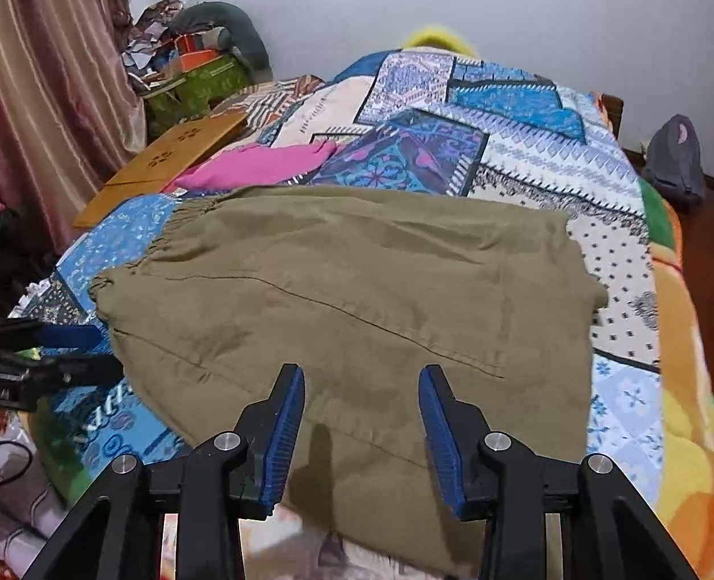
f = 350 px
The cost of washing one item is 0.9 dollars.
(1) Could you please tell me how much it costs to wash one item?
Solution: It costs 0.9 dollars to wash one item.
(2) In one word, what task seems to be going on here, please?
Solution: Folding
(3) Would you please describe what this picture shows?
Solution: A robot's gripper is held over an olive-brown piece of fabric spread on a bed with a patchwork cover, with a curtain and assorted belongings in the background.
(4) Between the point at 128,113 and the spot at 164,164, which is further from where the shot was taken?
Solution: The point at 128,113, it's more distant.
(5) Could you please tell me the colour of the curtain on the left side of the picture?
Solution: The curtain is a dusty pink colour.
